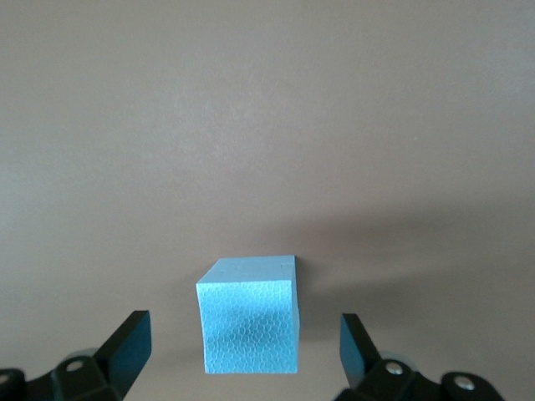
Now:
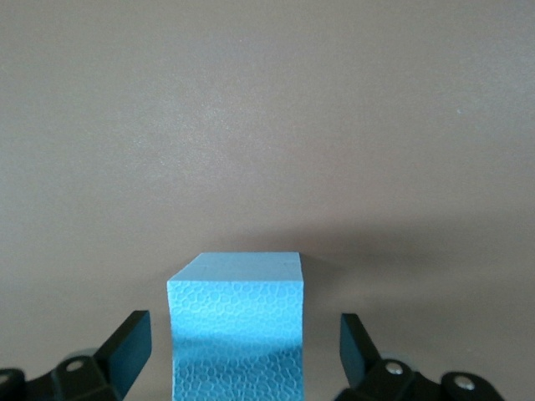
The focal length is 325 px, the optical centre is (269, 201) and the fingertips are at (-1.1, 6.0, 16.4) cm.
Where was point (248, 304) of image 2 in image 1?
[253, 298]
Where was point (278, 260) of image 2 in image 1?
[277, 263]
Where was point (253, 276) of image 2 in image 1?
[256, 277]
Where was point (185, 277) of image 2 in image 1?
[209, 280]
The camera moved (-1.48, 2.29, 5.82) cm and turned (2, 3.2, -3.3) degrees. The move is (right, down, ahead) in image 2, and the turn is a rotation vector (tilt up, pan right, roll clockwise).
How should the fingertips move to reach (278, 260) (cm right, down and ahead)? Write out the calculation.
Match in image 1: (277, 263)
Lens distortion: small
With the camera's turn undone = (277, 263) rotated by (-2, -3.2, 3.3) degrees = (255, 275)
Shift in x = 255 − 278 = -23 px
Pixels from centre = 255 − 269 = -14 px
Depth = (focal length × move right − pixels from centre × move ahead) / shift = (325 × (-1.48) − (-14) × 5.82) / (-23) = (-481 − (-81.48)) / (-23) = -399.52 / (-23) = 17.4 cm
Right of the camera = (x − centre x) × depth / focal length = (278 − 269) × 17.4 / 325 = 0.5 cm
Down from the camera = (y − centre y) × depth / focal length = (260 − 201) × 17.4 / 325 = 3.2 cm
Offset = (right, down, depth) − fingertips = (0.5, 3.2, 17.4) − (-1.1, 6.0, 16.4) = (1.6, -2.8, 1.0) cm
Would the fingertips close on that exact spot? no
